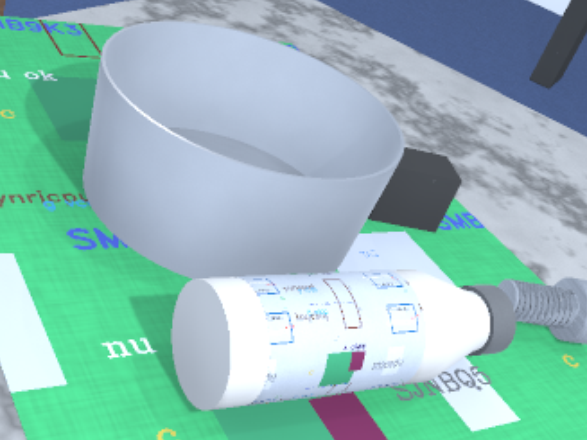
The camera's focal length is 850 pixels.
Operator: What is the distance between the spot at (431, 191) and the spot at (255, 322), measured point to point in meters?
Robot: approx. 0.199m
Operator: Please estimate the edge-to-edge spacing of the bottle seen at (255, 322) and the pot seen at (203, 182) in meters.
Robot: approx. 0.024m
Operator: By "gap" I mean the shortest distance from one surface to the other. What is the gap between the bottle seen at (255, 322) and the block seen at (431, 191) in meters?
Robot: approx. 0.087m
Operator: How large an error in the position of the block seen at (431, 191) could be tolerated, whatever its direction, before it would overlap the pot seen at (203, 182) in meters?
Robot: approx. 0.016m
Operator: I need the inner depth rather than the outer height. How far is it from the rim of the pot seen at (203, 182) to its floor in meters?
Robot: approx. 0.061m
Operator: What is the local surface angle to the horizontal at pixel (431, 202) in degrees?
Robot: approx. 90°
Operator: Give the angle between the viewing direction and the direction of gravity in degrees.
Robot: approx. 60°
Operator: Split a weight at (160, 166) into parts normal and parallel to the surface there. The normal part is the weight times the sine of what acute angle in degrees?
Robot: approx. 4°
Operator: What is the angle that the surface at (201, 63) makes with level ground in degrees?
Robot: approx. 86°
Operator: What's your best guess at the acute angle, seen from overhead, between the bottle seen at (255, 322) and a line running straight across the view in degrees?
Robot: approx. 28°
